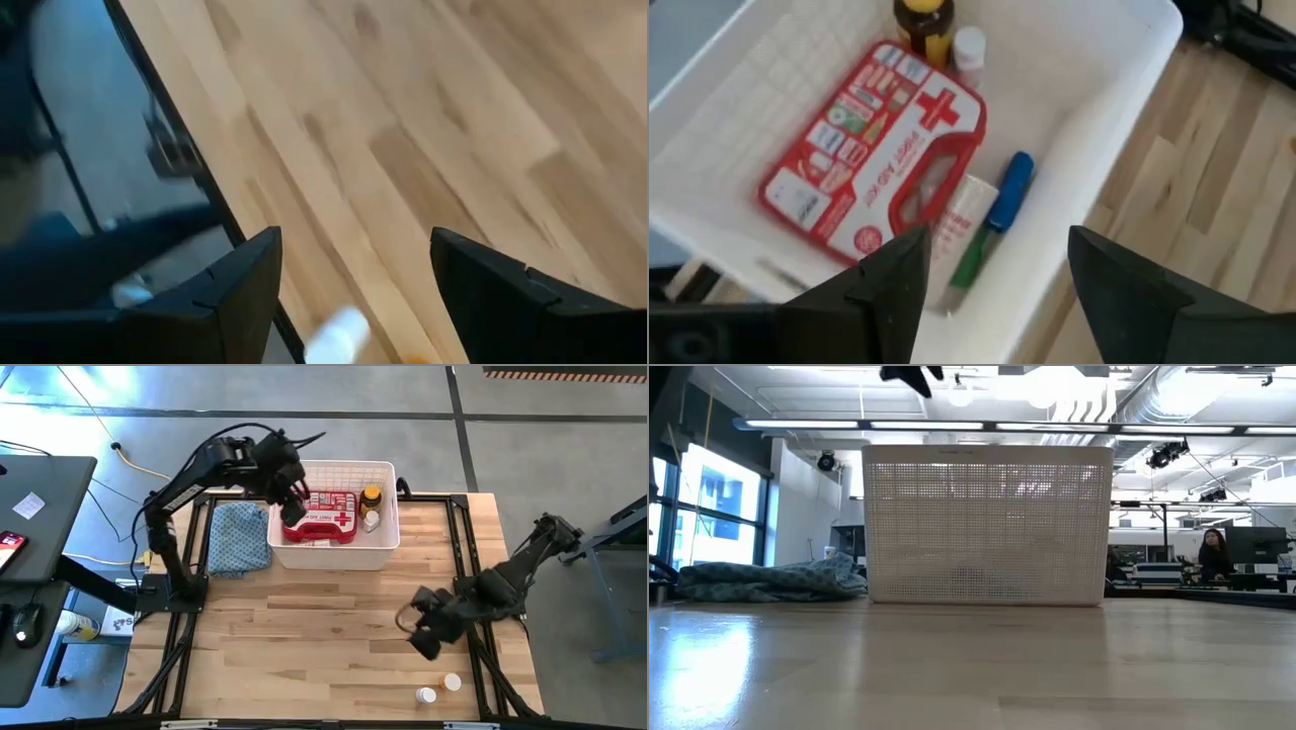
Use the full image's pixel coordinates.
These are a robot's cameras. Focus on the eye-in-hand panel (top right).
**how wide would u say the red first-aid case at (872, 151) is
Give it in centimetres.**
17 centimetres.

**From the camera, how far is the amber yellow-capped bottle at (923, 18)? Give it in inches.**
14 inches.

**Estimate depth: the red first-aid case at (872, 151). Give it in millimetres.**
353 millimetres.

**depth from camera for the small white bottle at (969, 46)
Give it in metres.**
0.39 metres.

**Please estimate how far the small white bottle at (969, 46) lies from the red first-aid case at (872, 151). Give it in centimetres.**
17 centimetres.

